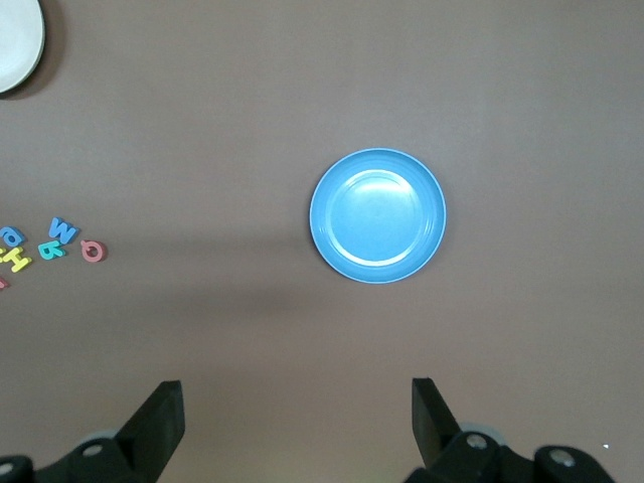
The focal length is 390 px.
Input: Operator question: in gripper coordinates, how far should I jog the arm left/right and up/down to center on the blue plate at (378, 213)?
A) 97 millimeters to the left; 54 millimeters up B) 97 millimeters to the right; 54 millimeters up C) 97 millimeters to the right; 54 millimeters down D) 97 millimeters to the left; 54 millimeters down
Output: B)
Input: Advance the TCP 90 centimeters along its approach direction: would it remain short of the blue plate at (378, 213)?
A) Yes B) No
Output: B)
